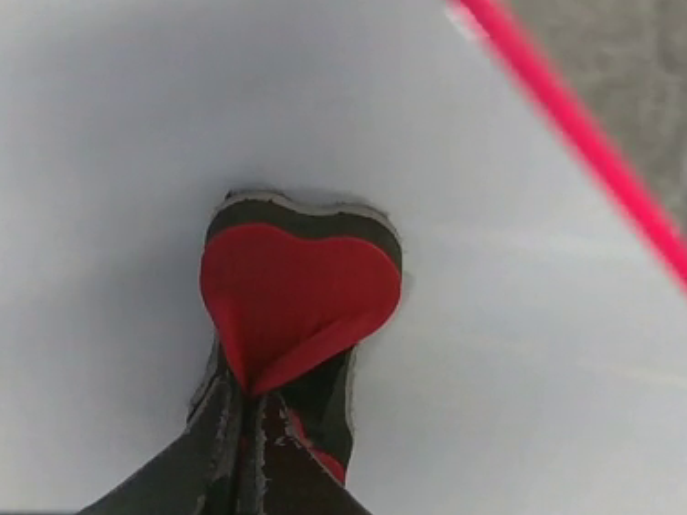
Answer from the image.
Input: Which of the spot at pixel <549, 147> and the spot at pixel <569, 484> is at the greater distance from the camera?
(a) the spot at pixel <569, 484> (b) the spot at pixel <549, 147>
Output: a
Input: Need depth of the spot at pixel <501, 61> from the camera.
(a) 467 millimeters (b) 306 millimeters (c) 201 millimeters (d) 132 millimeters
Output: d
Input: Could you estimate how far the spot at pixel <179, 424> is from the camera?
(a) 263 millimeters (b) 71 millimeters (c) 170 millimeters (d) 110 millimeters
Output: c
Input: Compare the spot at pixel <285, 260> with the spot at pixel <130, 488>: which one is closer to the camera?
(a) the spot at pixel <285, 260> (b) the spot at pixel <130, 488>
Output: b
Input: Give the depth of the spot at pixel <337, 207> relative to the camera.
(a) 217 millimeters (b) 139 millimeters
Output: b
Input: How far is the spot at pixel <501, 61> from the spot at pixel <569, 484>?
(a) 66 millimeters (b) 108 millimeters
Output: b
Input: How long would a straight line from the spot at pixel <337, 207> to the spot at pixel <130, 488> be?
(a) 41 millimeters (b) 70 millimeters
Output: b
